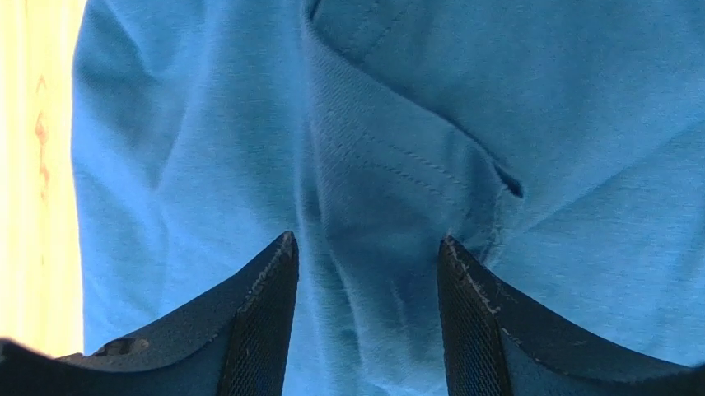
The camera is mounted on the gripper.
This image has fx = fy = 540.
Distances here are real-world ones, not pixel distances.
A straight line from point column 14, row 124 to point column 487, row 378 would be 21.7 cm long.
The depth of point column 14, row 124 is 21.9 cm.
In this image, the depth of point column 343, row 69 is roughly 13.4 cm.
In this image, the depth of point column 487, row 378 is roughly 8.2 cm.
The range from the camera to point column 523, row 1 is 12.6 cm.
